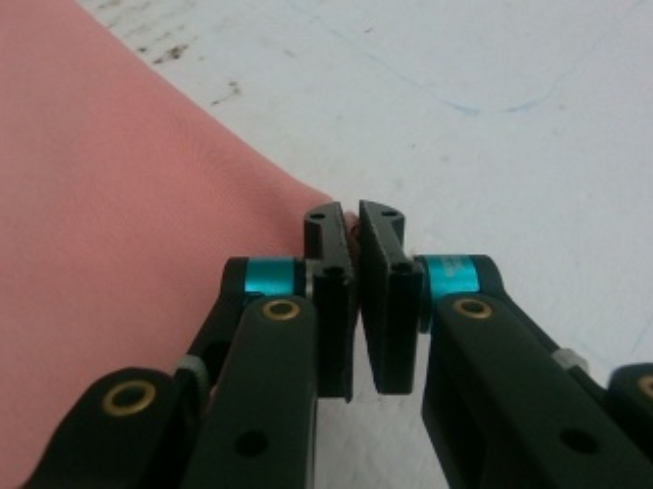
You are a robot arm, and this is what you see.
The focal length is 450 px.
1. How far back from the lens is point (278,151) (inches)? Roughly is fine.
Around 6 inches.
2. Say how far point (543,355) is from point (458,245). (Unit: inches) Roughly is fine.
Around 3 inches.
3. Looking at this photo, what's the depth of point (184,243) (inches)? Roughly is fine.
Around 5 inches.
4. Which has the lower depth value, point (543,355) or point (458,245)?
Point (543,355).
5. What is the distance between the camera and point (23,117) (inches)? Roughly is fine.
Around 5 inches.
